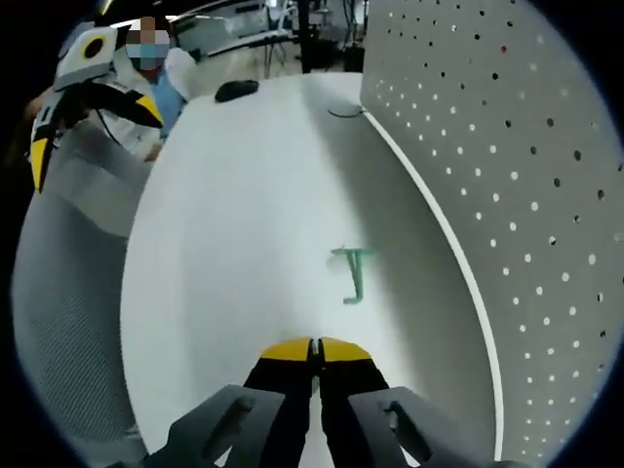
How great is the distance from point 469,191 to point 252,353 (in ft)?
0.721

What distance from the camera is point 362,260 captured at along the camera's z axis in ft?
0.556

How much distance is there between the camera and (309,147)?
0.786 feet

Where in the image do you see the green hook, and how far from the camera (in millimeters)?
(356,273), 162 millimeters

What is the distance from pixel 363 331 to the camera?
14.3 centimetres

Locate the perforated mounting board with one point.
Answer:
(507, 166)

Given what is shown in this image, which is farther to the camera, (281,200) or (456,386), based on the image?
(281,200)

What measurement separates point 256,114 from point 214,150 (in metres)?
0.106

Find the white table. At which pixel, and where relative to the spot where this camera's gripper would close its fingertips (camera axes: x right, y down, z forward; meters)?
(224, 244), offset (-0.096, -0.053, 0.051)

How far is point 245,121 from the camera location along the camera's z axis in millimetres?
282

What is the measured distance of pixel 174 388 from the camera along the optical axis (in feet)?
0.371

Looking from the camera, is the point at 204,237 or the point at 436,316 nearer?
the point at 436,316

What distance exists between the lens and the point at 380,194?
20.3 centimetres

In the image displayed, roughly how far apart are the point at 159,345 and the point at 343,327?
0.551ft

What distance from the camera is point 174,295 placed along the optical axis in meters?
0.154

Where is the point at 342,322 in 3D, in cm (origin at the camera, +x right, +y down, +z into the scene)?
(2.0, 6.1, 14.7)

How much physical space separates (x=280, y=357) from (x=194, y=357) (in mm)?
108

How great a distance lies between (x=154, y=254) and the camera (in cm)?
17.3

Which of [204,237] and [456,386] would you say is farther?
[204,237]

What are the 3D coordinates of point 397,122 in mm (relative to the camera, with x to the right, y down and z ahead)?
(100, -146, 209)
